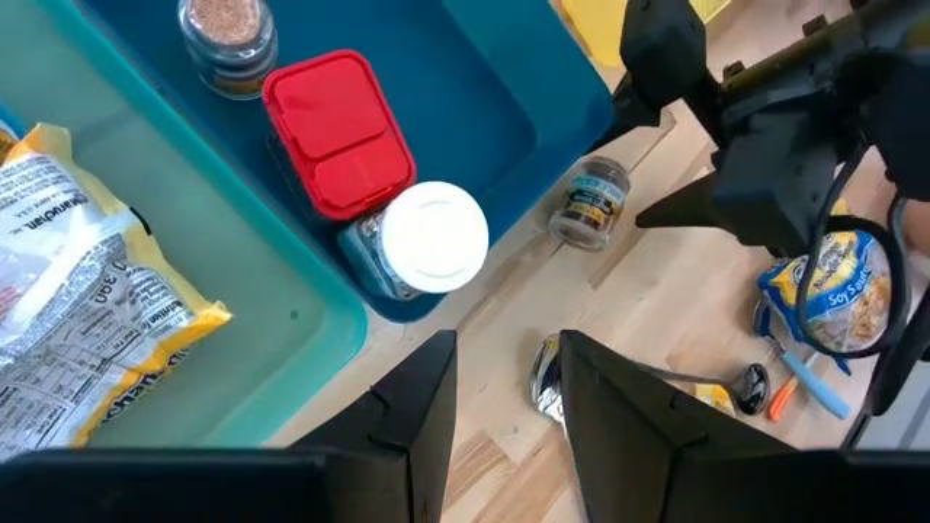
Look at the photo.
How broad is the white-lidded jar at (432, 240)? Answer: Maybe 4.0 centimetres.
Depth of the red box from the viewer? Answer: The depth is 19.3 centimetres.
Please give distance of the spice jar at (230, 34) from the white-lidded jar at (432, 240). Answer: approx 12.7 centimetres
